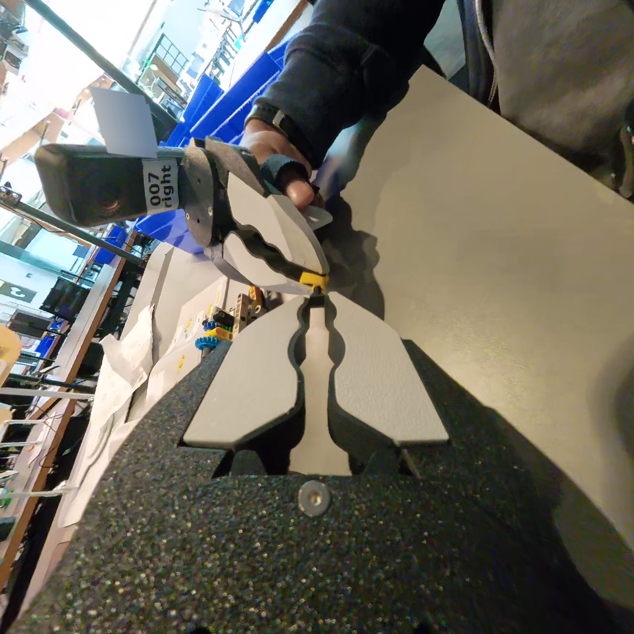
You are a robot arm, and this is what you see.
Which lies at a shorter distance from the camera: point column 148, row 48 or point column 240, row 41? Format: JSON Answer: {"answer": "point column 240, row 41"}
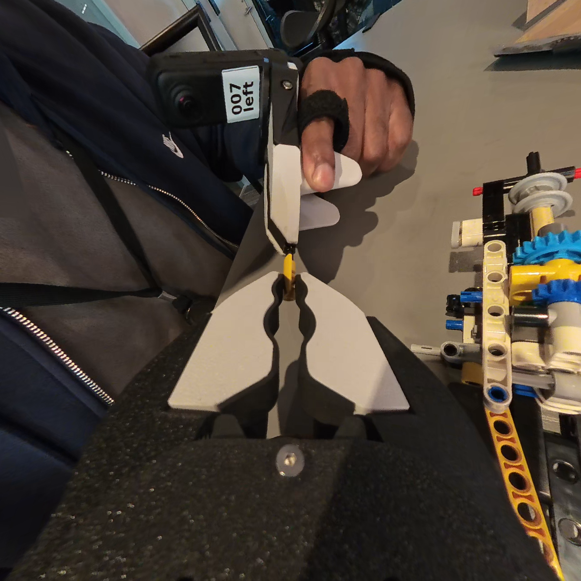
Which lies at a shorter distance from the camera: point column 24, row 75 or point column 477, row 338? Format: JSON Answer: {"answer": "point column 477, row 338"}
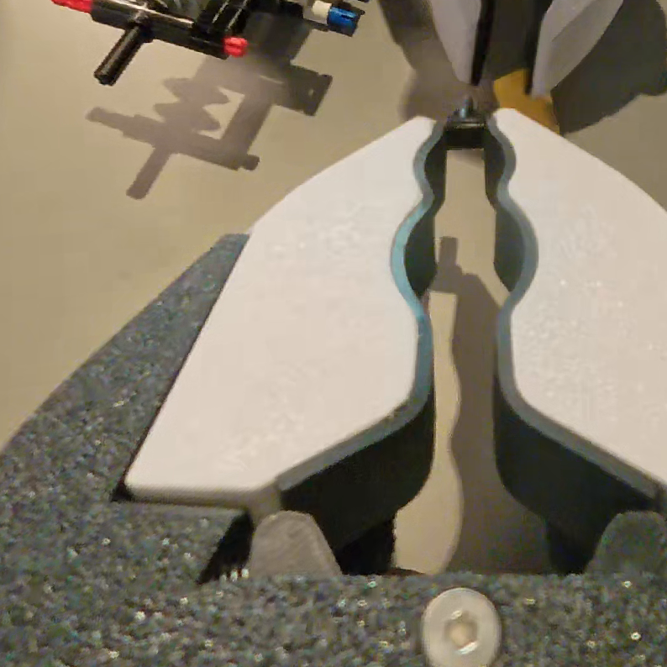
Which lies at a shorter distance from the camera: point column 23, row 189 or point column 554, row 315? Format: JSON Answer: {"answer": "point column 554, row 315"}
